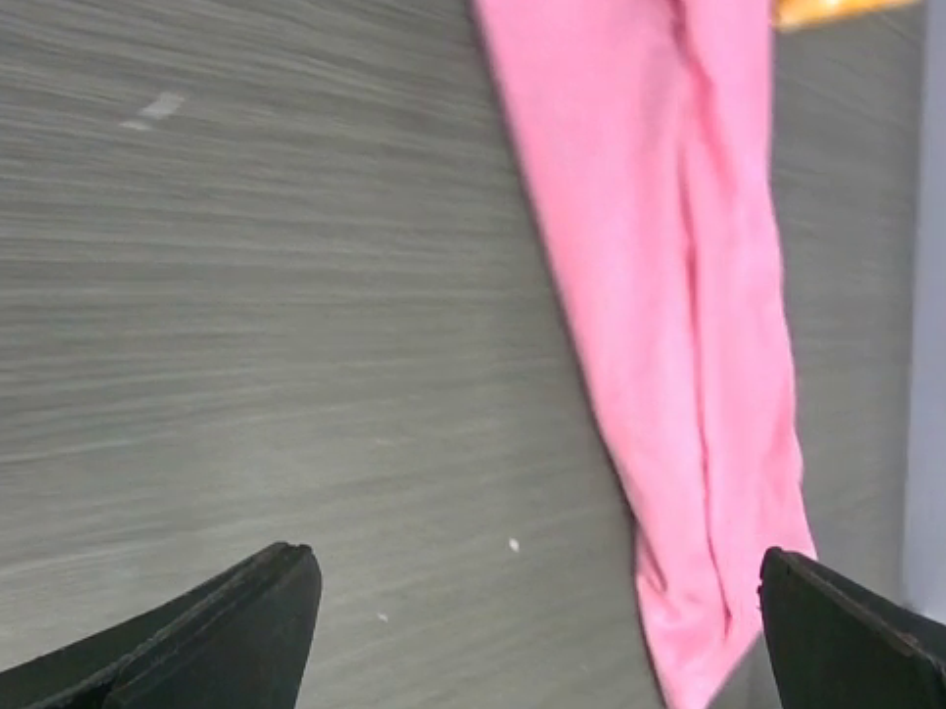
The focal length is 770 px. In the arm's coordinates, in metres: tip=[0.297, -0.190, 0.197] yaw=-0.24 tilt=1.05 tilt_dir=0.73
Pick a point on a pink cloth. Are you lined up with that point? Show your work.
Pink cloth: at (633, 87)
Spot straight below the gripper: (189, 484)
Offset right in the picture ≈ 0.215 m
Offset up in the picture ≈ 0.192 m
Picture right, in the arm's axes = (cos(yaw), sin(yaw)) = (cos(-0.24), sin(-0.24)) = (0.971, -0.238)
Picture up, in the arm's axes = (-sin(yaw), cos(yaw)) = (0.238, 0.971)
Move = offset right · picture right + offset up · picture up = 0.215 · (0.971, -0.238) + 0.192 · (0.238, 0.971) = (0.254, 0.135) m
Target = tip + move = (0.297, -0.190) + (0.254, 0.135) = (0.551, -0.055) m
Length of the move = √(0.254² + 0.135²) = 0.288 m
Lined up (within 0.02 m)? 0.288 ≥ 0.02, so no
